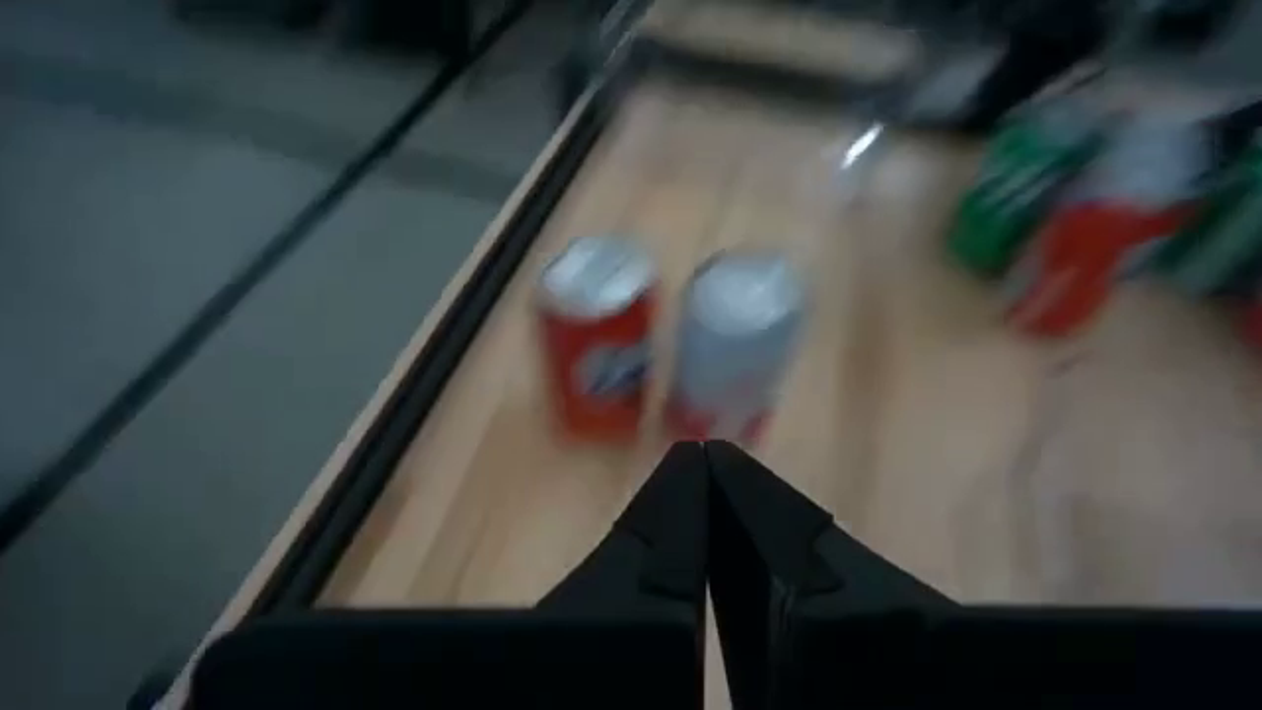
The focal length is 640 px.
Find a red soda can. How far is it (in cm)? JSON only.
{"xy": [598, 283], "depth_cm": 30.5}
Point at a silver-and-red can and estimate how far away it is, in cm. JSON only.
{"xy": [742, 316], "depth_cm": 30.0}
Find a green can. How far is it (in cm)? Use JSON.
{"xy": [1046, 146], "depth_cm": 41.3}
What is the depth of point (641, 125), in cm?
60.5
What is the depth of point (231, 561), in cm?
118.7
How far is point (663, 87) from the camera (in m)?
0.65
